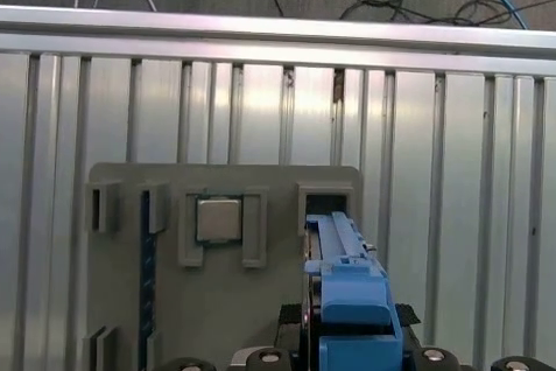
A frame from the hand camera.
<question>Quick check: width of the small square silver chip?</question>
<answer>31 mm</answer>
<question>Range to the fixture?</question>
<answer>350 mm</answer>
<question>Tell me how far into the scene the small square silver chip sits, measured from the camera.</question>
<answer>343 mm</answer>
